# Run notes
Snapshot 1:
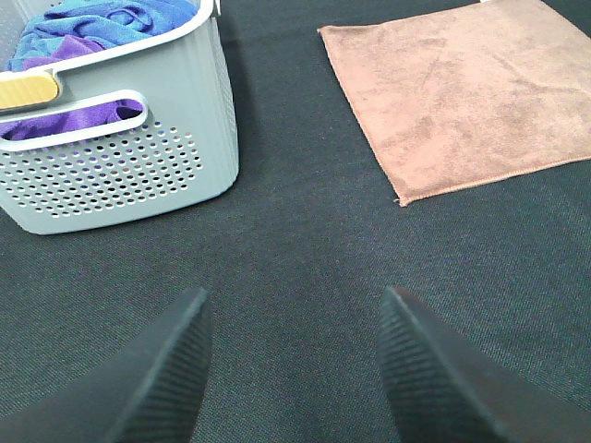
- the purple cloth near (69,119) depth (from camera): 0.372 m
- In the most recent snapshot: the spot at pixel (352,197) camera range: 0.465 m
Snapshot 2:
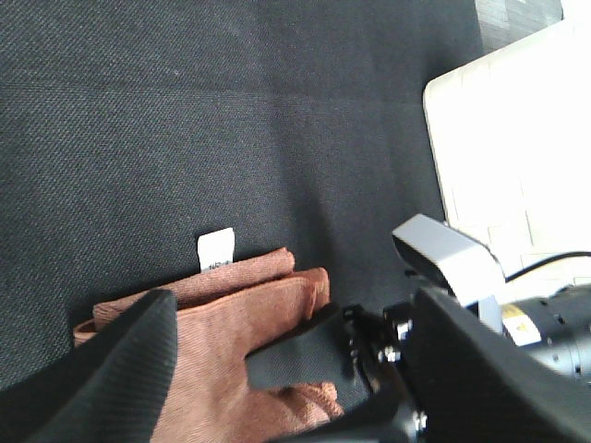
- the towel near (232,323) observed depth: 0.300 m
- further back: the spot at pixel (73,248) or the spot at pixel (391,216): the spot at pixel (391,216)
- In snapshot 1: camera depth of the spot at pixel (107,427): 0.062 m
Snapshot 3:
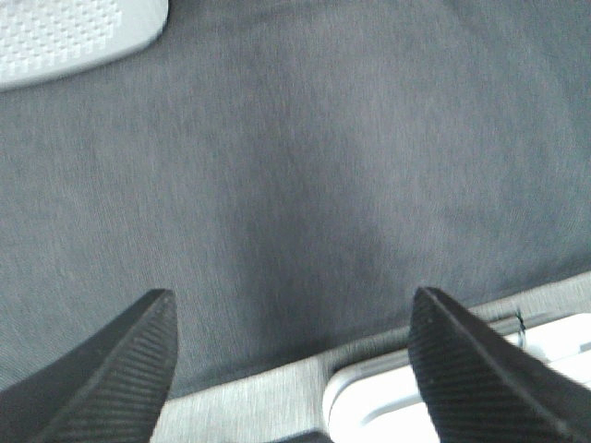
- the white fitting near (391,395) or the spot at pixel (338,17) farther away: the spot at pixel (338,17)
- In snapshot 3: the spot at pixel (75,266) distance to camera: 0.355 m
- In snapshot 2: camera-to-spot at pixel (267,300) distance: 0.316 m
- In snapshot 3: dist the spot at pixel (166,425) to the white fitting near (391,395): 0.164 m
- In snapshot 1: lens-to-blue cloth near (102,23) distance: 0.538 m
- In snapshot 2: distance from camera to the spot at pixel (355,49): 0.458 m
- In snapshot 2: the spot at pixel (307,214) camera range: 0.373 m
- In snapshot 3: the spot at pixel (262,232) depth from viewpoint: 0.364 m
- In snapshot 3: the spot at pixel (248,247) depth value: 0.361 m
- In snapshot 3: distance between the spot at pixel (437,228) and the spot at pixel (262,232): 0.140 m
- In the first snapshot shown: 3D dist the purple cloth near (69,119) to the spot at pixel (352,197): 0.266 m
